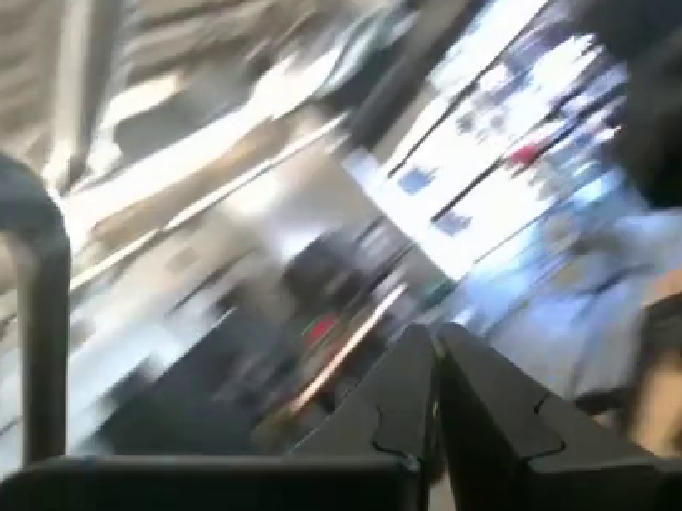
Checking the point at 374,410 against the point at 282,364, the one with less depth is the point at 374,410.
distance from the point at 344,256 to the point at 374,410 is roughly 4.17 metres
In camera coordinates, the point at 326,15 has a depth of 4.11 metres.
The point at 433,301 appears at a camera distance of 4.18 metres.
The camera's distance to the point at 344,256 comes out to 4.24 metres.
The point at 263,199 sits 4.31 metres from the camera.
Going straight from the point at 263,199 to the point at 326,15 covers 1.49 metres.
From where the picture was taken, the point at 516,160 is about 4.18 metres away.
